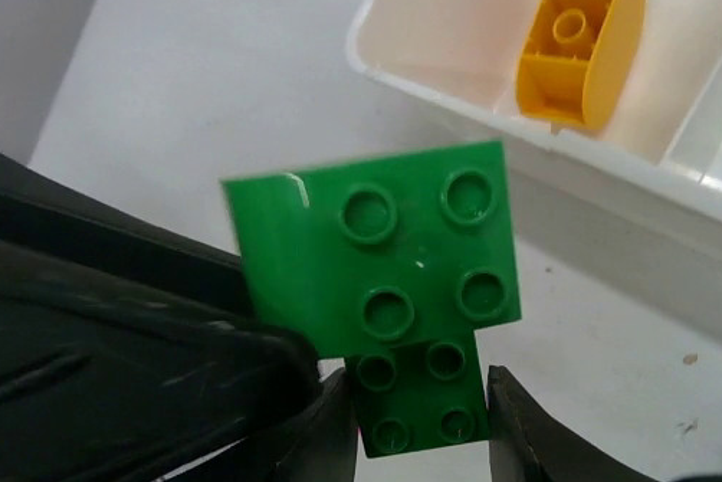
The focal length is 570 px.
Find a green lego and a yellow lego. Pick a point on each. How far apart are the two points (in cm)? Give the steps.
Green lego: at (373, 255), depth: about 9.7 cm
Yellow lego: at (583, 39), depth: about 21.6 cm
Gap in the image plane: about 11.4 cm
Depth gap = 21.6 - 9.7 = 11.9 cm
Total distance = sqrt(gap in the image plane^2 + depth gap^2) = sqrt(11.4^2 + 11.9^2) = 16.5 cm
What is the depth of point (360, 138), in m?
0.32
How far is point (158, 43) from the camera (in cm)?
41.6
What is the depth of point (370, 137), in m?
0.31
